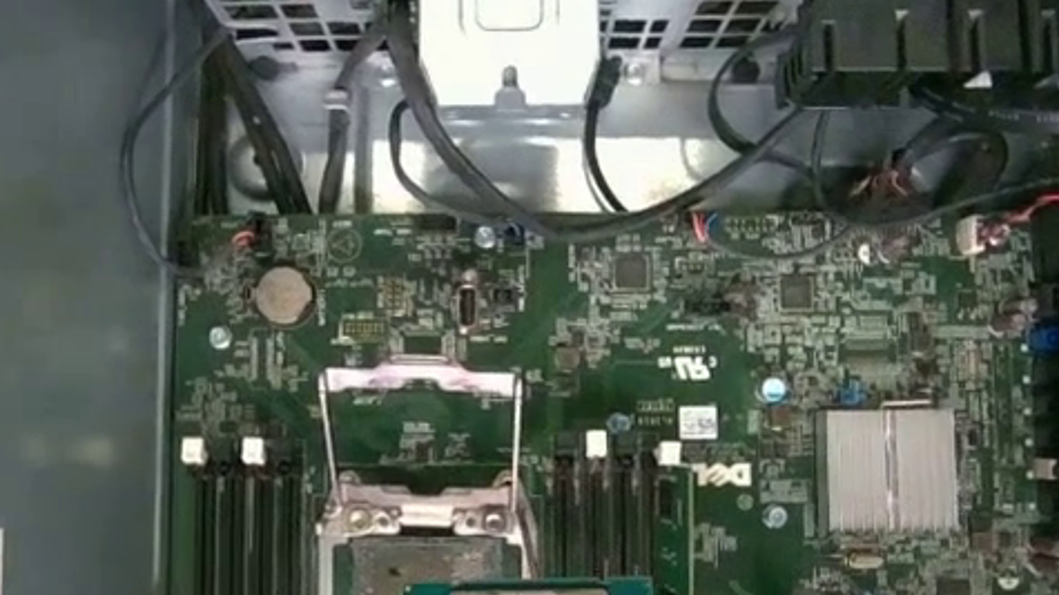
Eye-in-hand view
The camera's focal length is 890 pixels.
- What does the finned silver heatsink at (890,457) measure across?
[A] 5 cm
[B] 9 cm
- A
- Please tell me the depth of the finned silver heatsink at (890,457) as seen from the camera.
[A] 55 cm
[B] 30 cm
- B
